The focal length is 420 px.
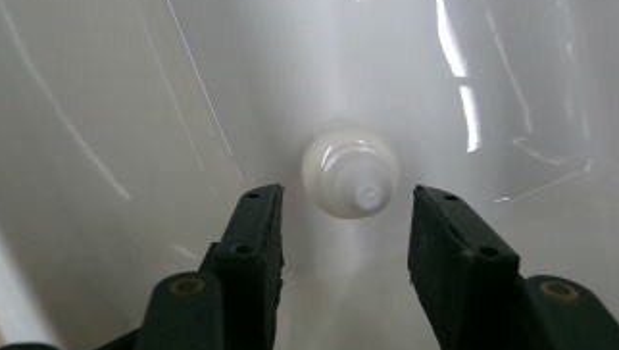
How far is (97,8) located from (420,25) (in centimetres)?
13.4

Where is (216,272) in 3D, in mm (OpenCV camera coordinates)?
(-17, 18, 75)

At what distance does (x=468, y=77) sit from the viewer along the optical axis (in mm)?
181

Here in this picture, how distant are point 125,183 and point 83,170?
0.019 m

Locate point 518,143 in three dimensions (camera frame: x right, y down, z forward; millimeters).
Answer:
(93, -14, 187)

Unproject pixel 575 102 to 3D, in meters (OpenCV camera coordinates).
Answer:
(0.116, -0.031, 0.183)

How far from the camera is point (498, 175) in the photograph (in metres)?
0.189

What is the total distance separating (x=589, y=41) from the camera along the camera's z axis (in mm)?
177

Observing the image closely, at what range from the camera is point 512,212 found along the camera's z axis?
192 millimetres

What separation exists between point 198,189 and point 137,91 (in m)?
0.050

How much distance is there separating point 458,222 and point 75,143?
6.56 inches

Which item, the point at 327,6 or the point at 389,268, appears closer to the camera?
the point at 327,6

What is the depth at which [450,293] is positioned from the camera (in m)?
0.081

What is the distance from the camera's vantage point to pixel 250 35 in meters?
0.177

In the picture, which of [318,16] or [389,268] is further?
[389,268]

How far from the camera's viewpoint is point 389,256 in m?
0.197

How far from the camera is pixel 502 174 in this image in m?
0.189

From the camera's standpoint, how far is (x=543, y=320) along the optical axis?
6.1 centimetres

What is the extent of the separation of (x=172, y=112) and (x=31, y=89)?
6.1 centimetres

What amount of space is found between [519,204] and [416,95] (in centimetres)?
7.0

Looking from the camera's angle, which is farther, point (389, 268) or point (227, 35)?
point (389, 268)
